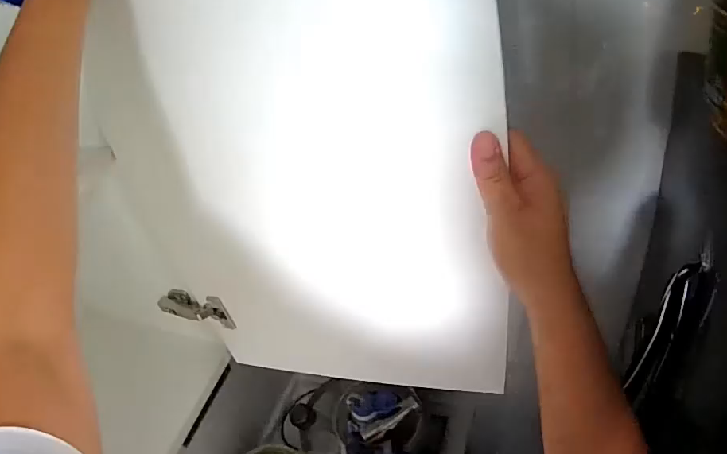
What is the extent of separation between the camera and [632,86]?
617mm

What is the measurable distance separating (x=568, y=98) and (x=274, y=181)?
1.575 ft

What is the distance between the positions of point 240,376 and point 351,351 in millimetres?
727

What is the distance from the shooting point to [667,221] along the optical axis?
2.331 ft

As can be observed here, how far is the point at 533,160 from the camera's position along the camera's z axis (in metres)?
0.37

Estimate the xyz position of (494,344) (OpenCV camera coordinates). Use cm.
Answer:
(14.0, 12.4, 49.7)

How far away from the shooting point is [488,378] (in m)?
0.54

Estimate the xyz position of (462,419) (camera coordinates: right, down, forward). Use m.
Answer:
(0.283, 0.540, 1.286)

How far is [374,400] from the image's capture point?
122.2 centimetres

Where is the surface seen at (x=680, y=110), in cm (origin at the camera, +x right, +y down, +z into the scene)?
(47.7, -18.0, 61.1)

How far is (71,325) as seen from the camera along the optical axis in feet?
0.80

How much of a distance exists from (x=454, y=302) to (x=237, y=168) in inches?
9.50

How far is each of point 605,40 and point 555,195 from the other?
391 mm

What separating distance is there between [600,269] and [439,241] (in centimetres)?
54.9

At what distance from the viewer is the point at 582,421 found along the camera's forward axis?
33.7 centimetres

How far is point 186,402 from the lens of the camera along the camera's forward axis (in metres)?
0.61

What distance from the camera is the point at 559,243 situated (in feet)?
1.16
